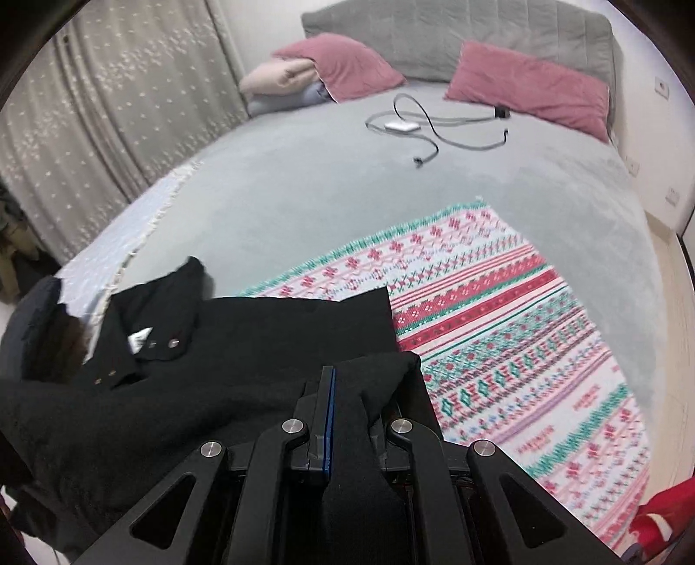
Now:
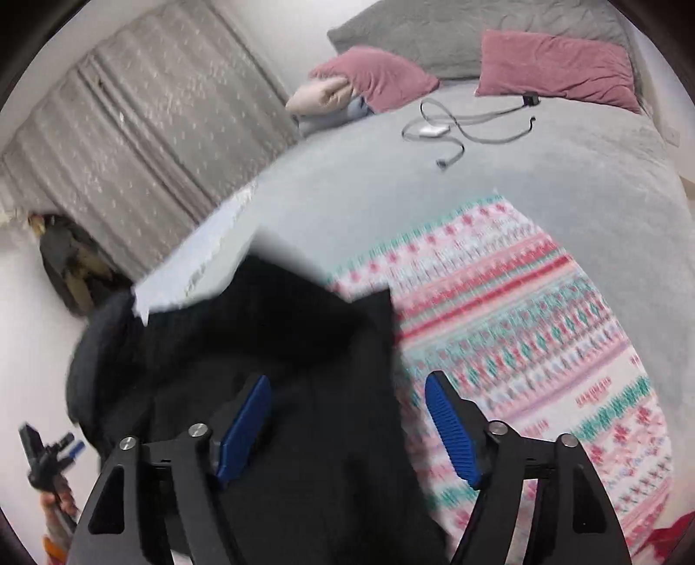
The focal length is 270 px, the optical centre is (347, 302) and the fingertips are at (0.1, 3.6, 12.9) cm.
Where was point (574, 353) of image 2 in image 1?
[567, 362]
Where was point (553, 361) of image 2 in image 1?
[551, 370]
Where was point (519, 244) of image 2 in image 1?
[507, 253]
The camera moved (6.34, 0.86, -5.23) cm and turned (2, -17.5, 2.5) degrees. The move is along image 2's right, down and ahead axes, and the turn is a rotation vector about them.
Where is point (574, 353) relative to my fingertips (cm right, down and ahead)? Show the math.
Match in image 1: (567, 362)
Lens distortion: too large to triangulate
Depth: about 16.4 cm
Right of the camera: about 19.3 cm
Down from the camera: about 4.3 cm
From the fingertips = (right, down, depth) - fingertips = (19.3, 4.3, 16.4) - (0.1, 3.6, 12.9) = (19.2, 0.7, 3.5) cm
Between the fingers? no
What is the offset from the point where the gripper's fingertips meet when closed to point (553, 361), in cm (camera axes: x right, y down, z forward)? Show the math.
Match in image 1: (551, 370)
Lens distortion: too large to triangulate
Depth: about 17.2 cm
Right of the camera: about 17.2 cm
Down from the camera: about 4.9 cm
From the fingertips = (right, down, depth) - fingertips = (17.2, 4.9, 17.2) - (0.1, 3.6, 12.9) = (17.1, 1.3, 4.3) cm
Between the fingers? no
